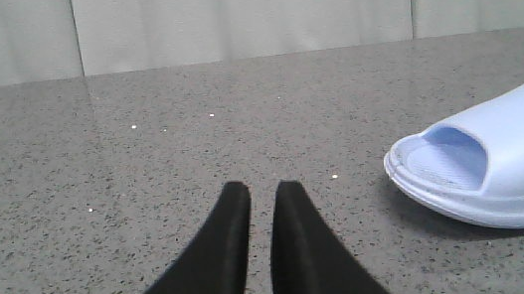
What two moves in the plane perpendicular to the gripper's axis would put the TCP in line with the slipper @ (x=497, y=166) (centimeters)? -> 12.6 cm to the right, then 6.4 cm down
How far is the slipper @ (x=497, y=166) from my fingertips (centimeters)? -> around 19.2 cm
